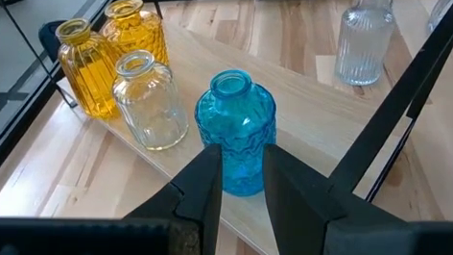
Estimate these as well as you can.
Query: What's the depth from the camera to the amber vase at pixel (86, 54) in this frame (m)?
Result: 0.326 m
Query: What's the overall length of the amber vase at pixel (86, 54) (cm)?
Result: 11.6 cm
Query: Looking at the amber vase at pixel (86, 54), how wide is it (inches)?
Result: 2.3 in
